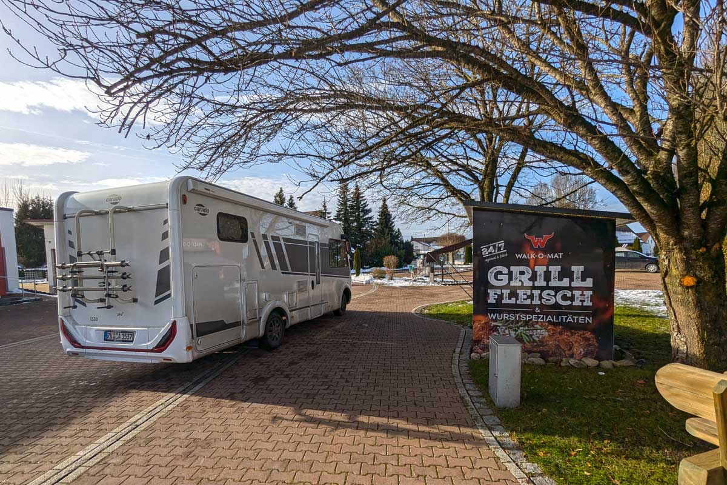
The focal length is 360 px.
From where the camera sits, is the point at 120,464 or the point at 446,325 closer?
the point at 120,464

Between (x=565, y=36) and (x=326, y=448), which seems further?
(x=565, y=36)

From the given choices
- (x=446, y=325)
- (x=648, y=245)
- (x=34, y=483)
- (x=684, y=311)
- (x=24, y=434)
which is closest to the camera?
(x=34, y=483)

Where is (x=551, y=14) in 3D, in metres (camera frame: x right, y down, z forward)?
(2.19, -2.67, 4.25)

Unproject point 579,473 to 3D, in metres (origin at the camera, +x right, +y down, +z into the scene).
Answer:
(1.83, 1.95, 3.08)

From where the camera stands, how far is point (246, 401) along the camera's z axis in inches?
189

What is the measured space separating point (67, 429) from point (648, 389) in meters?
7.06

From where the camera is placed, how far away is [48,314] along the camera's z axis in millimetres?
12711

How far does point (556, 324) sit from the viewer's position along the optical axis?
6.02 metres

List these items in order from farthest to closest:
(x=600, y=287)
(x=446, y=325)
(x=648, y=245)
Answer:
(x=648, y=245), (x=446, y=325), (x=600, y=287)

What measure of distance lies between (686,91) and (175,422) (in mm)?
6580

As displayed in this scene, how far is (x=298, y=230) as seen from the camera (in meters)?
8.41

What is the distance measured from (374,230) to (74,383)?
119ft

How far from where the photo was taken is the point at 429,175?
11617 mm

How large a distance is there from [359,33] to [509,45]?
2406mm

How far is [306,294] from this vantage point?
865 centimetres

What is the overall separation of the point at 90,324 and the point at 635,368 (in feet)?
26.9

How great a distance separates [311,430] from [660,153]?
17.9 ft

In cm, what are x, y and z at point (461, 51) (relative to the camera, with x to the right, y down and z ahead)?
(118, -229, 436)

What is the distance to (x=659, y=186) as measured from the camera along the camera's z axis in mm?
4711

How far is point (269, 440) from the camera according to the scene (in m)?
3.73

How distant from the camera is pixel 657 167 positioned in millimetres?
4715
